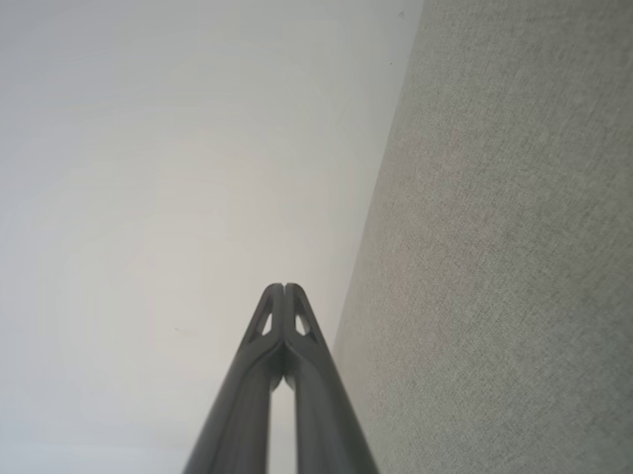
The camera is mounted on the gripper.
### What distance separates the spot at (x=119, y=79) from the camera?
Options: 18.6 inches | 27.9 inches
18.6 inches

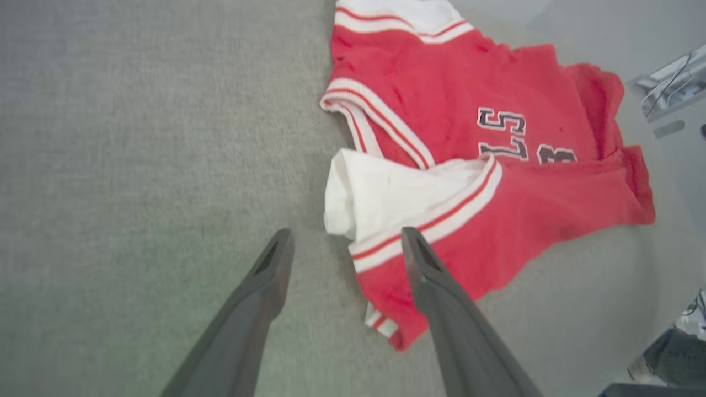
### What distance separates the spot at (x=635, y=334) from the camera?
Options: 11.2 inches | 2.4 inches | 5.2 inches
11.2 inches

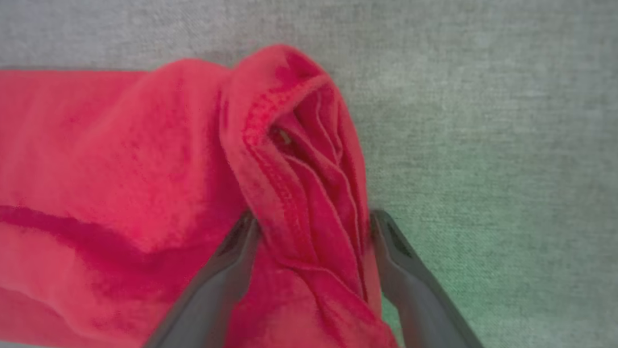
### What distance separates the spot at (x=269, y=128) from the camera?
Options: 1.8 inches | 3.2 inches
3.2 inches

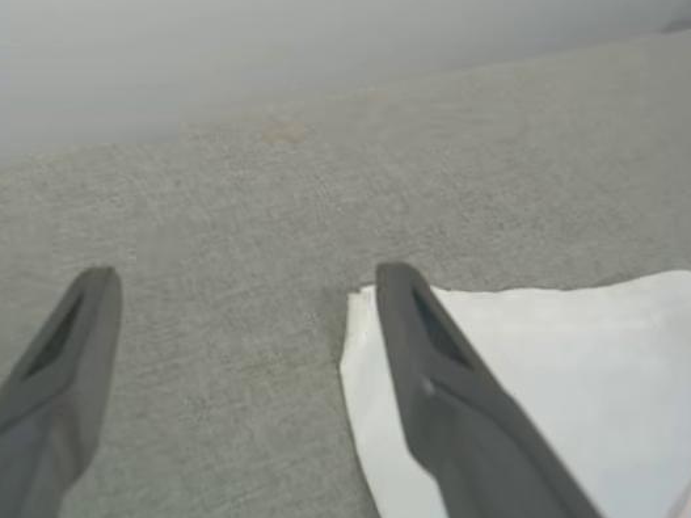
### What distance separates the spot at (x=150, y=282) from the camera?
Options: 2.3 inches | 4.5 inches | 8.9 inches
8.9 inches

